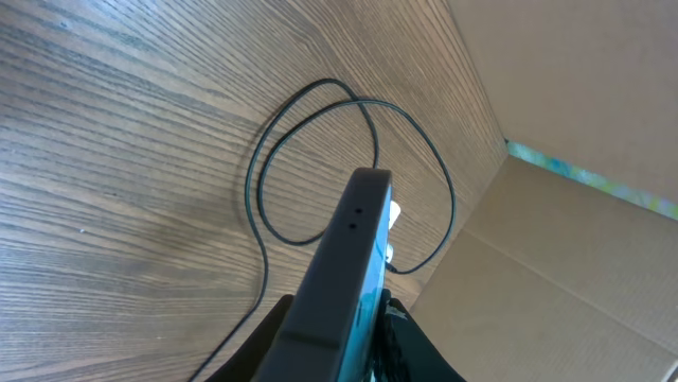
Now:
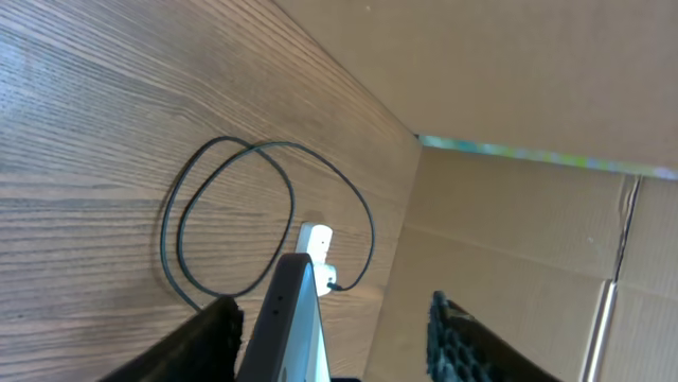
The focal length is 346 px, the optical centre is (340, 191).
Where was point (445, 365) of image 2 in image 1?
on the gripper
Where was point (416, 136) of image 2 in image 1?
[506, 141]
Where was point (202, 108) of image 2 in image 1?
[325, 43]
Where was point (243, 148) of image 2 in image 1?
[347, 97]
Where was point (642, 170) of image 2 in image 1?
out of view
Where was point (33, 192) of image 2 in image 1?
[156, 77]
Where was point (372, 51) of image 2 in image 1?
[509, 32]
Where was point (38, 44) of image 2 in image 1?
out of view
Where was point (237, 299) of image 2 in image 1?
[295, 248]
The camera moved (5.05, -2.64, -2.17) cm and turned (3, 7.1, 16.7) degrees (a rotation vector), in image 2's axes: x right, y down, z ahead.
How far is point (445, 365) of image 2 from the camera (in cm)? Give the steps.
Match in image 1: it moves with the camera, so can't triangulate
Estimated depth ~ 8.5 cm
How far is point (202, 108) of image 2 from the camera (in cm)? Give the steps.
Match in image 1: (325, 43)
Lens distortion: small
With the camera's turn undone = (325, 43) rotated by (-3, -7.1, -16.7) degrees = (243, 78)
Shift in x = 243 - 202 = 41 px
Pixels from centre = 243 - 340 = -97 px
Depth = (focal length * move right - pixels from centre * move ahead) / shift = (346 * 5.05 - (-97) * (-2.17)) / 41 = (1747.3 - 210.49) / 41 = 1536.81 / 41 = 37.5 cm
